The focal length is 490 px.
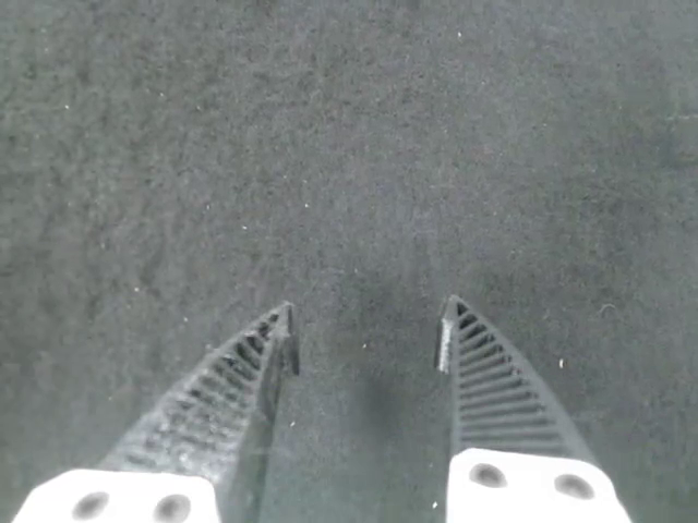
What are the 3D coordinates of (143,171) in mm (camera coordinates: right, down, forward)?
(-66, -27, 164)

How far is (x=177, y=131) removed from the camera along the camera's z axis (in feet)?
0.547

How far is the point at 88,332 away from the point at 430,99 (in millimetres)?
134

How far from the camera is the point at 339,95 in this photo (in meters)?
0.171

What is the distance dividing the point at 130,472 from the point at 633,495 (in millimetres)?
141

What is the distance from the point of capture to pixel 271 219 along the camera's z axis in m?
0.161

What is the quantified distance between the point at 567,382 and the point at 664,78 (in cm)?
11.3

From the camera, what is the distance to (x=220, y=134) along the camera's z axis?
0.547 feet

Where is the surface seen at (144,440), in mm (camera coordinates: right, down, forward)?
(-34, 32, 85)

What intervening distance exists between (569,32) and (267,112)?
0.112 m

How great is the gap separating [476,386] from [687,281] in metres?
0.106

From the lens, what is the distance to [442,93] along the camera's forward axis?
0.172 m

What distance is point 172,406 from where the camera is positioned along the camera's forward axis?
0.303 feet

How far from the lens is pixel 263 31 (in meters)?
0.176

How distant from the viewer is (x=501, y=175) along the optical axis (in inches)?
6.54

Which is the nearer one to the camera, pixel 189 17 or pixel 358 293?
pixel 358 293

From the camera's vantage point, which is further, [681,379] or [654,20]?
[654,20]

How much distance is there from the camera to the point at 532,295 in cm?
15.8

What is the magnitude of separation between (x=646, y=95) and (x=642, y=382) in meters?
0.098

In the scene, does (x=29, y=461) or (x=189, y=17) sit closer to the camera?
(x=29, y=461)

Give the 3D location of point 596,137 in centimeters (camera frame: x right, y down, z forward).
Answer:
(8.6, -4.0, 17.0)
